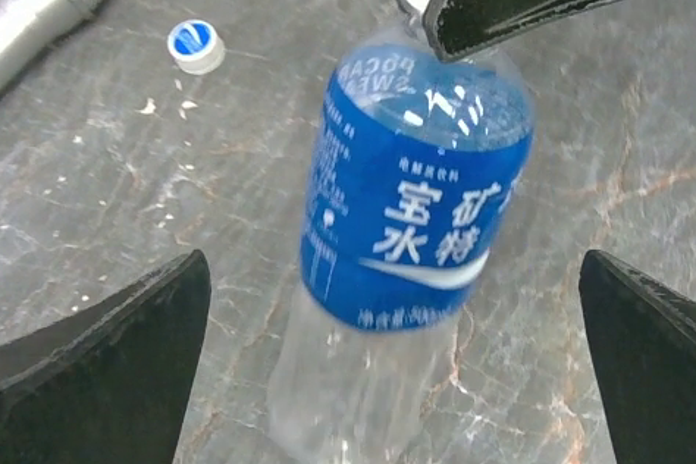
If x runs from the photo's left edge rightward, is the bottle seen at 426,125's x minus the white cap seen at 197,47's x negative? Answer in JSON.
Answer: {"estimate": "no"}
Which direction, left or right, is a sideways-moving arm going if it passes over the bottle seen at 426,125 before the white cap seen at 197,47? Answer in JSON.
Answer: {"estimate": "left"}
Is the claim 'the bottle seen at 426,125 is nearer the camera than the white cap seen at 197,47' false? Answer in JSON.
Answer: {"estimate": "no"}
